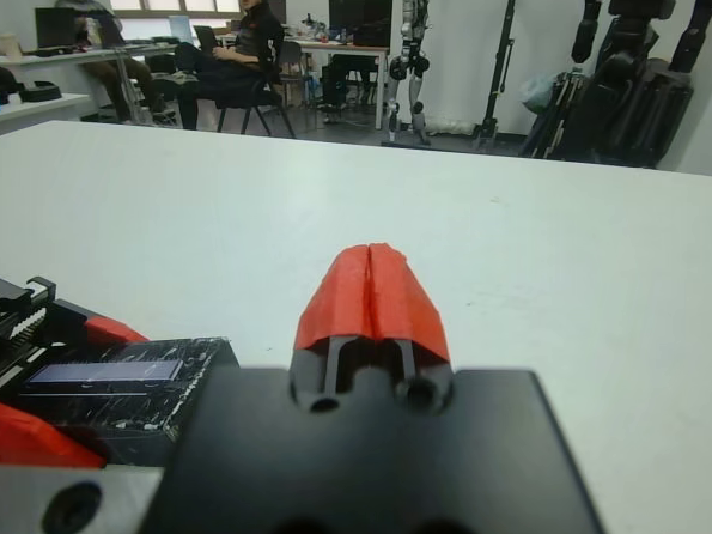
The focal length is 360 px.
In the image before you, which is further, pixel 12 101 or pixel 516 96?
pixel 516 96

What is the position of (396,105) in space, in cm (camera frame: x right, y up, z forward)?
(31.4, 123.3, 280.5)

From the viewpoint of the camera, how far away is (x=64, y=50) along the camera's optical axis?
2337 mm

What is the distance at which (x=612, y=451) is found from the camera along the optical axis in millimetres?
168

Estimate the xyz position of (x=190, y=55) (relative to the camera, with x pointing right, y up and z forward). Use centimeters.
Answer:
(-101.0, 129.2, 227.8)

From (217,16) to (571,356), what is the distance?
466.9cm

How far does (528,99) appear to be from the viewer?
253.8 centimetres

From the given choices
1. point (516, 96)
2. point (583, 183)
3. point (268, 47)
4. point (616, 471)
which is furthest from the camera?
point (516, 96)

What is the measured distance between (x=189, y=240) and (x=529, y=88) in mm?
2889

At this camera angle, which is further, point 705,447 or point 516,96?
point 516,96

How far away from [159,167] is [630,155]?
7.970ft

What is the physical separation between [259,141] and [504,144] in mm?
2744

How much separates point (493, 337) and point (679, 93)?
8.216 feet

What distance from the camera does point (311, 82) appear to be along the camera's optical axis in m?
3.404

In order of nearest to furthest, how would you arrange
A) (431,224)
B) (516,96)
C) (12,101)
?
(431,224)
(12,101)
(516,96)

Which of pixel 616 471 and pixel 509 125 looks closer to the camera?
pixel 616 471

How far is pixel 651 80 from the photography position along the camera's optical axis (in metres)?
1.921

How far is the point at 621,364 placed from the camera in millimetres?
215

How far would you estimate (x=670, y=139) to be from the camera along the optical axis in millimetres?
1984

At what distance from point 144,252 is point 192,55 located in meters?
2.470

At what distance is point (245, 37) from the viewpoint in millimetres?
2384

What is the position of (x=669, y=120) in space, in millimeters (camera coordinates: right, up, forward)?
(1731, 811, 1932)

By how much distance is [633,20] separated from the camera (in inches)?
51.33
